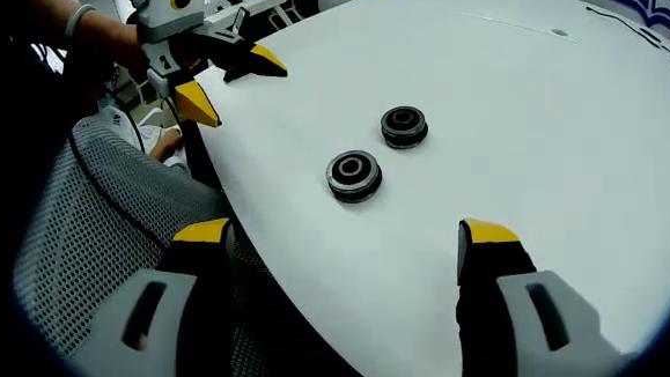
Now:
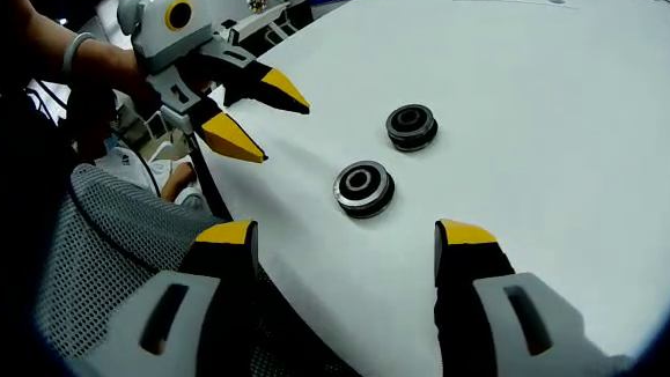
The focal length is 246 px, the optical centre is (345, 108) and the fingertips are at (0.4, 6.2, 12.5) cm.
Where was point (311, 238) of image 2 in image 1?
[299, 213]
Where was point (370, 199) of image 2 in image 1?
[359, 185]
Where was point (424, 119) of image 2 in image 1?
[416, 121]
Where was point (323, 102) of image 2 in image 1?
[317, 90]
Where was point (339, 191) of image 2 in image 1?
[332, 174]
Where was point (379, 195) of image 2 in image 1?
[367, 182]
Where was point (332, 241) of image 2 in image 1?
[320, 218]
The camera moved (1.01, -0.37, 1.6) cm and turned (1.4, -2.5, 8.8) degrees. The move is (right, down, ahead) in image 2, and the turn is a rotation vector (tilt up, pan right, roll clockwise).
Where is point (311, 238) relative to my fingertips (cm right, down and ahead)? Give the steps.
Match in image 1: (299, 213)
Lens distortion: noticeable, but triangulation still works here
With the camera's turn undone = (299, 213) rotated by (-1.4, 2.5, -8.8) degrees = (327, 225)
Disparity in x = 327 - 311 = 16 px
Pixels from centre = 327 - 345 = -18 px
Depth = (focal length * move right - pixels from centre * move ahead) / disparity = (246 * 1.01 - (-18) * 1.6) / 16 = (248.46 - (-28.8)) / 16 = 277.26 / 16 = 17.3 cm
Right of the camera: about -2.7 cm
Down from the camera: about 10.2 cm
Offset = (right, down, depth) - fingertips = (-2.7, 10.2, 17.3) - (0.4, 6.2, 12.5) = (-3.1, 4.0, 4.8) cm
Between the fingers? no
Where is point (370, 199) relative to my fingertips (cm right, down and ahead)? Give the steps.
Match in image 1: (359, 185)
Lens distortion: small
With the camera's turn undone = (359, 185) rotated by (-1.4, 2.5, -8.8) degrees = (382, 188)
Disparity in x = 382 - 370 = 12 px
Pixels from centre = 382 - 345 = 37 px
Depth = (focal length * move right - pixels from centre * move ahead) / disparity = (246 * 1.01 - 37 * 1.6) / 12 = (248.46 - 59.2) / 12 = 189.26 / 12 = 15.8 cm
Right of the camera: about 1.7 cm
Down from the camera: about 6.1 cm
Offset = (right, down, depth) - fingertips = (1.7, 6.1, 15.8) - (0.4, 6.2, 12.5) = (1.3, -0.1, 3.3) cm
Between the fingers? no
